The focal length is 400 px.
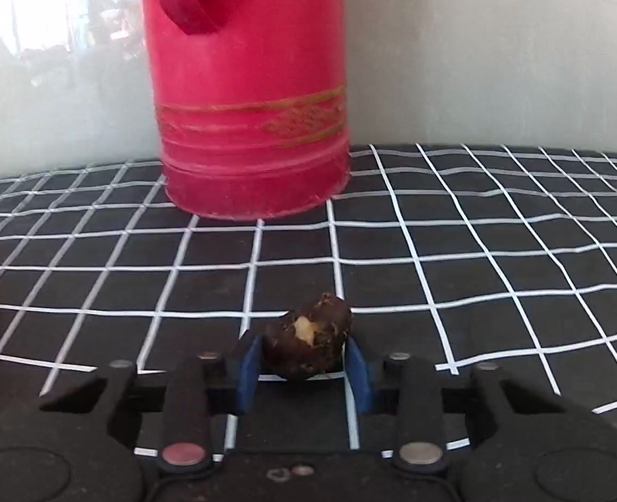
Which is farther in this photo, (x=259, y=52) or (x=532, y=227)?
(x=532, y=227)

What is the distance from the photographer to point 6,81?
0.32 metres

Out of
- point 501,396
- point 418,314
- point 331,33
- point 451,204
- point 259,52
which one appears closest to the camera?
point 501,396

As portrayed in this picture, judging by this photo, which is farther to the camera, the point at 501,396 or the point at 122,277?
the point at 122,277

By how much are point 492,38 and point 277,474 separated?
1.321 ft

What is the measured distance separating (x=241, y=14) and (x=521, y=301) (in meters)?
0.21

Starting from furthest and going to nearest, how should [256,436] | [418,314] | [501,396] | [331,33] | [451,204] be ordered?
[451,204]
[331,33]
[418,314]
[256,436]
[501,396]

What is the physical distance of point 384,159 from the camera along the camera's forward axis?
0.33 metres

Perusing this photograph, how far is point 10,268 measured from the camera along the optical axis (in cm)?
21.9

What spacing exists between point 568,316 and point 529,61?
0.29 meters

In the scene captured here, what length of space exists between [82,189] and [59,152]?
4.26 inches

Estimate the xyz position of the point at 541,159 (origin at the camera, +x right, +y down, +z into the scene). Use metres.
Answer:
(0.227, -0.088, 0.336)

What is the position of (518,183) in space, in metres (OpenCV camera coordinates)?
(0.171, -0.054, 0.293)

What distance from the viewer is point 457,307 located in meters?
0.19

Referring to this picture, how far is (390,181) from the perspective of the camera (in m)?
0.30

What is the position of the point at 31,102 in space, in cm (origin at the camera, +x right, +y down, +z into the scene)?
(-29.8, -15.9, 33.6)

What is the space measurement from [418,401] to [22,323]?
208 mm

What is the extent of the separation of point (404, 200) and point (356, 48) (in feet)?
0.53

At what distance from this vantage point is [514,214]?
10.05 inches

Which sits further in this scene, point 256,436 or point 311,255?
point 311,255

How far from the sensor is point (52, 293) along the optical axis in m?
0.20

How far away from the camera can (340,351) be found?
0.435 ft

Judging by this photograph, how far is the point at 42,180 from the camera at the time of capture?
33.3 centimetres
